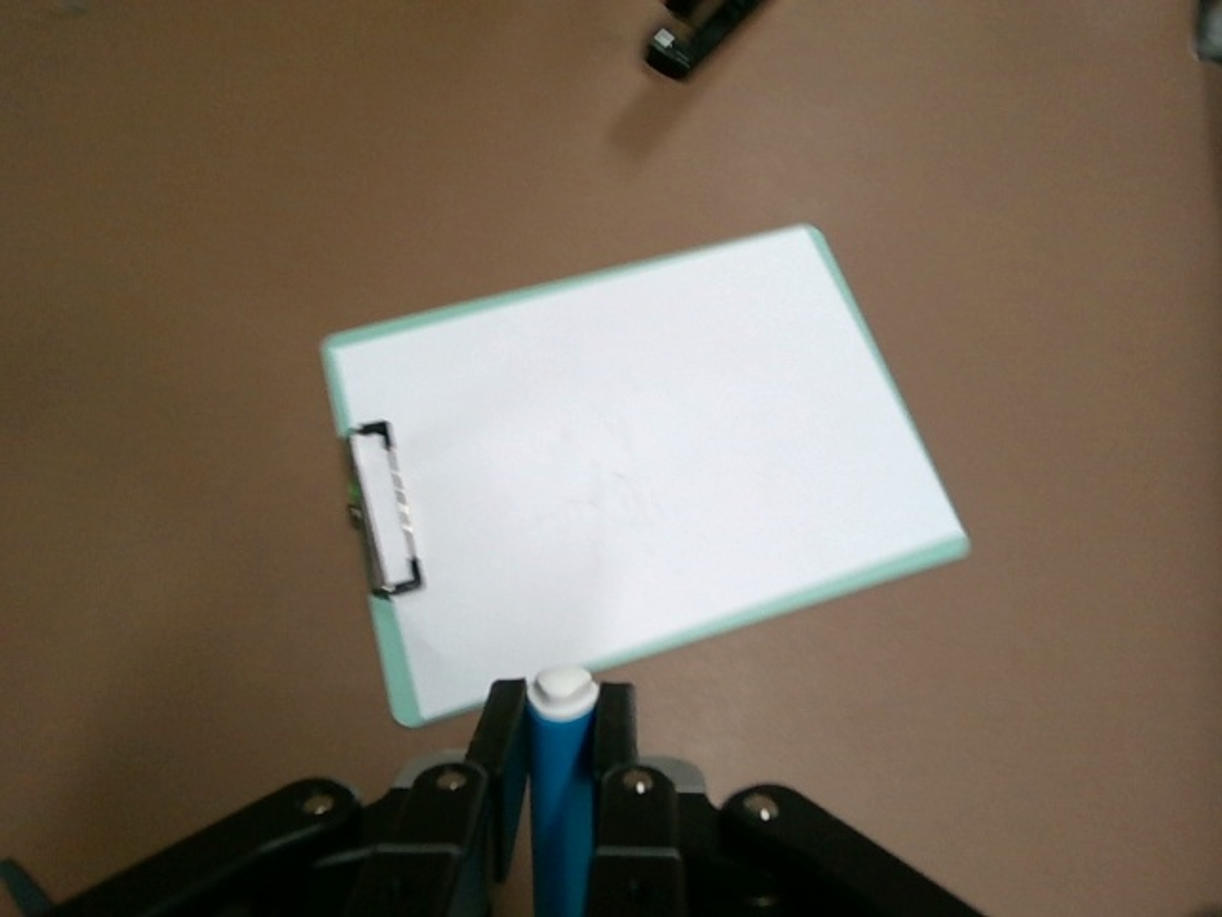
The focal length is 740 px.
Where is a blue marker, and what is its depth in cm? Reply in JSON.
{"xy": [562, 696], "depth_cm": 15.4}
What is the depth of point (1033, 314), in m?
0.454
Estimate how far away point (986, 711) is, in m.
0.367
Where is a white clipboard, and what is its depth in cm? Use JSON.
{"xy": [663, 453], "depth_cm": 40.6}
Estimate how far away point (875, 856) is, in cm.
10.0
